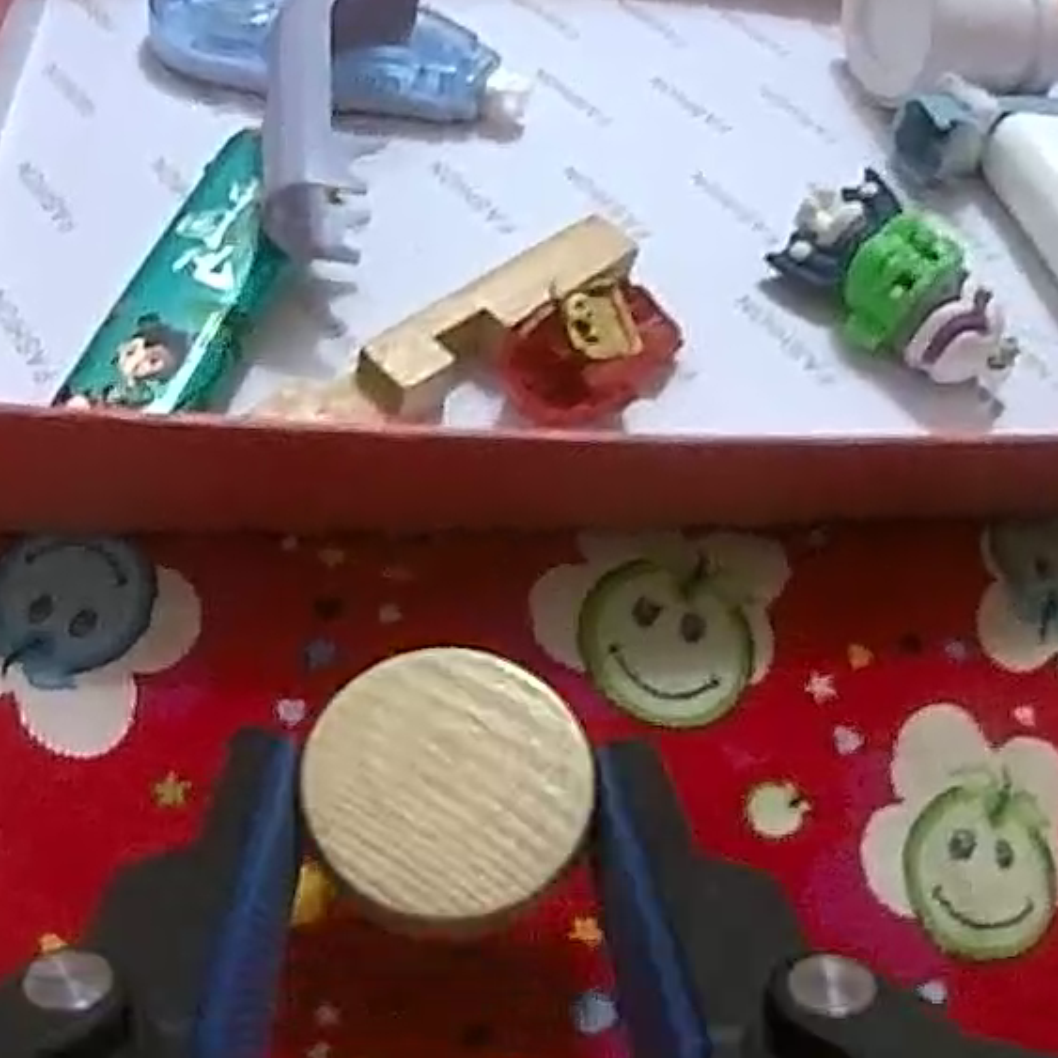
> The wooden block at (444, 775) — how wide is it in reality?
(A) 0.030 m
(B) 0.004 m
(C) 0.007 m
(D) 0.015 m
A
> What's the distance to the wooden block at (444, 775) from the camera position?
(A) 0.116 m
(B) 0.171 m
A
